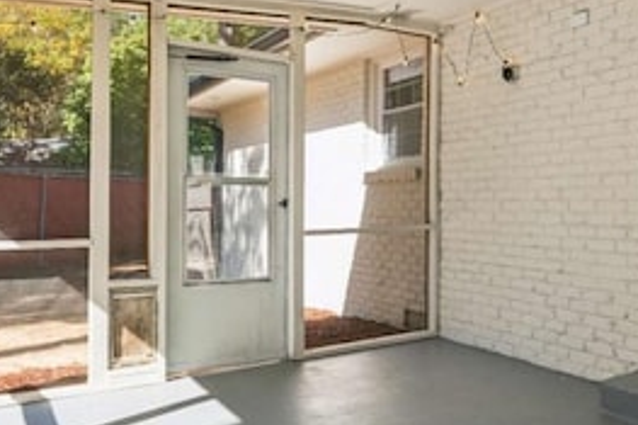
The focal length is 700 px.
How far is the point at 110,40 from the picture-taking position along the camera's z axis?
5056mm

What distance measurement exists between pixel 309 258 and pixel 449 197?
2191 mm

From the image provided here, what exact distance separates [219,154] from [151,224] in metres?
0.70

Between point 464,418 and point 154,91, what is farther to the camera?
point 154,91

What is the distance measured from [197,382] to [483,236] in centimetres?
236

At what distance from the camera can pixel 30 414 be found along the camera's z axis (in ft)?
14.7

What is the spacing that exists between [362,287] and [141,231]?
2679 mm

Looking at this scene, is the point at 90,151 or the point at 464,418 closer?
the point at 464,418

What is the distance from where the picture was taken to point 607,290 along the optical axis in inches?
168

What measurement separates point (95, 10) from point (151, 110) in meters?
0.73

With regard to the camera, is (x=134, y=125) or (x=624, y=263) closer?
(x=624, y=263)

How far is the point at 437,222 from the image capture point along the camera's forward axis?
6.03 meters

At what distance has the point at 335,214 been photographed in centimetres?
724

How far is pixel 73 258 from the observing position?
493 centimetres

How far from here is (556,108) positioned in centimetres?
473

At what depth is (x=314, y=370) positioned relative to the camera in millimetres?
5130

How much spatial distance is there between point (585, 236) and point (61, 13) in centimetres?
378

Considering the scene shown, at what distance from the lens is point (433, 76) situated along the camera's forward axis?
6.04m

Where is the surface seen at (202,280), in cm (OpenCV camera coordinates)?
(-78, 49, 526)

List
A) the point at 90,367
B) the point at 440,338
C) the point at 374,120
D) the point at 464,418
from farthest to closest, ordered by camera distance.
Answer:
the point at 374,120
the point at 440,338
the point at 90,367
the point at 464,418

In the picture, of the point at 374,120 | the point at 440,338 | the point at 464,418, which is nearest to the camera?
the point at 464,418

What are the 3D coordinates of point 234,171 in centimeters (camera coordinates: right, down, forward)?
(-57, -30, 535)

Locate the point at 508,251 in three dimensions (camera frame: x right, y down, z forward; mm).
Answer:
(1460, 297, 5168)
